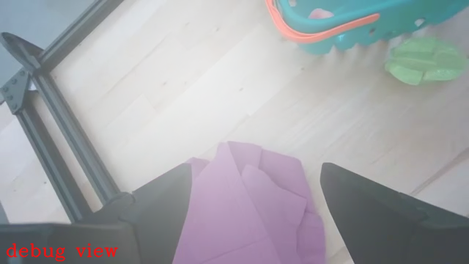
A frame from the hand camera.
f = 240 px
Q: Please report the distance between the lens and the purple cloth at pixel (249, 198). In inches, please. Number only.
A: 9.0
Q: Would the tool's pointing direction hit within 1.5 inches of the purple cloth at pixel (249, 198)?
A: no
